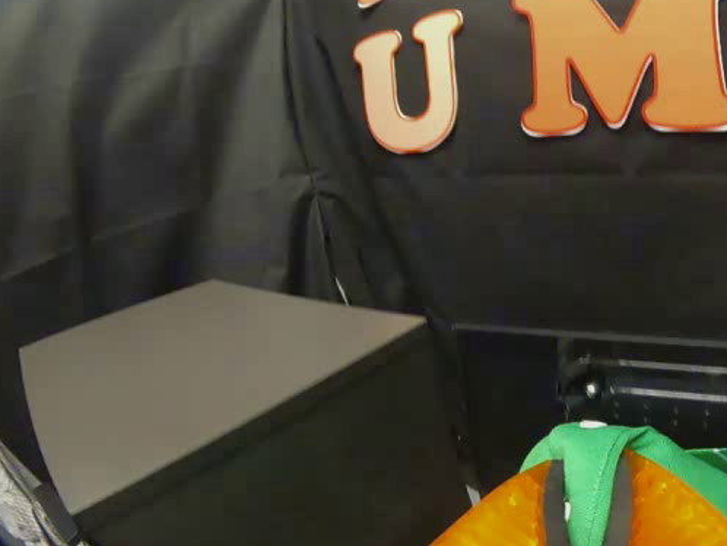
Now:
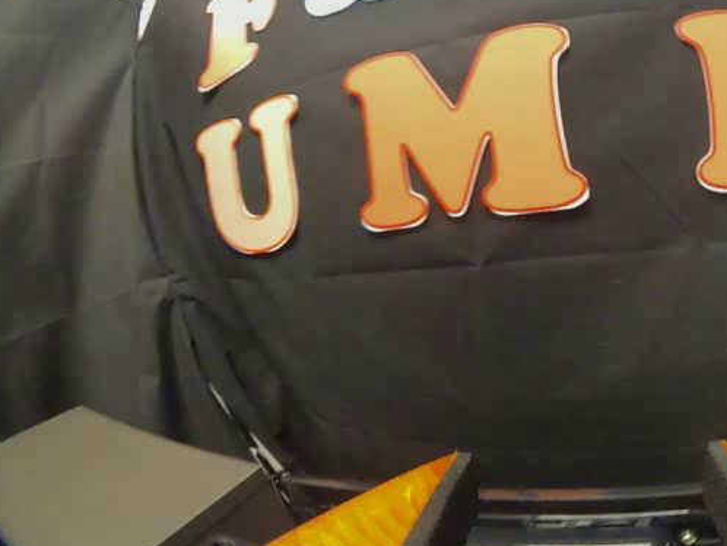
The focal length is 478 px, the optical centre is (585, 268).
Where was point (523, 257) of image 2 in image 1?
[673, 171]
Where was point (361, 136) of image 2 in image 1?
[527, 49]
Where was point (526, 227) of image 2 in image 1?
[678, 144]
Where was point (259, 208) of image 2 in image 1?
[415, 110]
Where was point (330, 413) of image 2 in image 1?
[455, 312]
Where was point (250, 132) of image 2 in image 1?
[412, 42]
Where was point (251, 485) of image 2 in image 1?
[414, 338]
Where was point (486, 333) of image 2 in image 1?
[628, 242]
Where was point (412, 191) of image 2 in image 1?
[574, 101]
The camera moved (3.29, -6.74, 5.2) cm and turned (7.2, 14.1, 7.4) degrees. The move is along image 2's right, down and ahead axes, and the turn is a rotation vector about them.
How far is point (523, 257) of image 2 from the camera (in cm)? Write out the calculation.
Match in image 1: (673, 171)
Lens distortion: too large to triangulate
Estimated depth: about 73.7 cm
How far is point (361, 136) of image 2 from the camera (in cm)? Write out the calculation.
Match in image 1: (527, 49)
Lens distortion: too large to triangulate
Estimated depth: about 73.2 cm
